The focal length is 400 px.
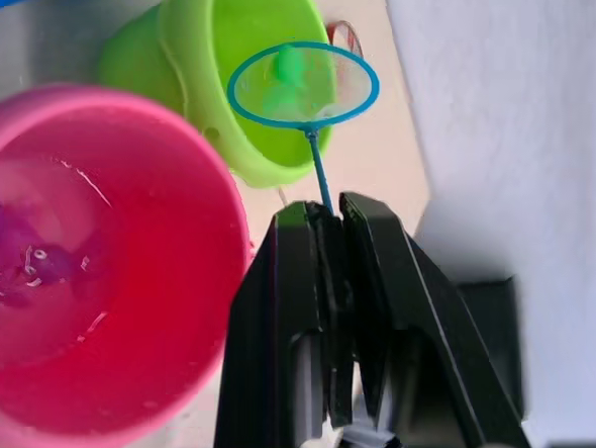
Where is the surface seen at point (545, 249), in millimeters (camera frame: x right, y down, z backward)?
(463, 47, -735)

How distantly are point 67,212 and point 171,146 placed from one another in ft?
0.24

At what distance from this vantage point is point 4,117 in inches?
4.23

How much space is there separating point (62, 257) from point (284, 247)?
168 mm

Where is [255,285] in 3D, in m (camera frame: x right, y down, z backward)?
(-0.007, 0.010, -0.065)

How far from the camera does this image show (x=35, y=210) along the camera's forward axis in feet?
0.60

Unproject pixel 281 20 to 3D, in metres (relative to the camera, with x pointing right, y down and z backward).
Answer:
(-0.010, -0.121, -0.231)

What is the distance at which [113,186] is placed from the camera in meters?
0.19

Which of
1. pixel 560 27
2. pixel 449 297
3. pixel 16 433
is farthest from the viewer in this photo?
pixel 560 27

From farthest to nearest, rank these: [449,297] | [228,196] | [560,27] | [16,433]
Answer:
1. [560,27]
2. [228,196]
3. [16,433]
4. [449,297]

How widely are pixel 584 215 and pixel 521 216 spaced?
0.307 feet

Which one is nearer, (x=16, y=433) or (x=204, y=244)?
(x=16, y=433)

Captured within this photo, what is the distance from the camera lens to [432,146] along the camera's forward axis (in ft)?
2.30

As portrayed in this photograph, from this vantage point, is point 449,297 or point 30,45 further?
point 30,45

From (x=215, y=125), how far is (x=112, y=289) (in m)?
0.10

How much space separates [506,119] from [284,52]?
1.771 ft

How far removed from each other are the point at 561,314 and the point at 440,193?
0.35 metres

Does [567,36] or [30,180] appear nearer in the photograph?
[30,180]

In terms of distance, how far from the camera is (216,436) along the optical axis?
5.6cm

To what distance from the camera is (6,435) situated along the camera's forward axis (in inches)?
4.06

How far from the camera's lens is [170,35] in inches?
6.91

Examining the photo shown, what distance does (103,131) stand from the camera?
0.15 m

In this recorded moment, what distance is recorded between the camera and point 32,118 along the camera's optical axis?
0.368 feet
